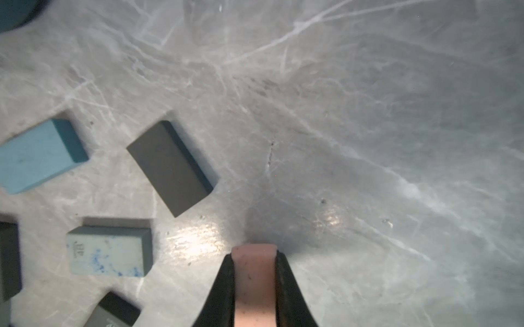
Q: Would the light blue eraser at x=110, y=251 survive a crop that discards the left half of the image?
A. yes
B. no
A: B
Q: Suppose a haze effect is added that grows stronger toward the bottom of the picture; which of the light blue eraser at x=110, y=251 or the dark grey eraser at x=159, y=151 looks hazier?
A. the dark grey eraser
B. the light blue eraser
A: B
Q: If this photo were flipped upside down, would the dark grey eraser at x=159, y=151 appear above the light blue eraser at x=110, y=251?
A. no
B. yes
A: A
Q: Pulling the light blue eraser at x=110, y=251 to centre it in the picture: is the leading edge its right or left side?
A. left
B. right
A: B
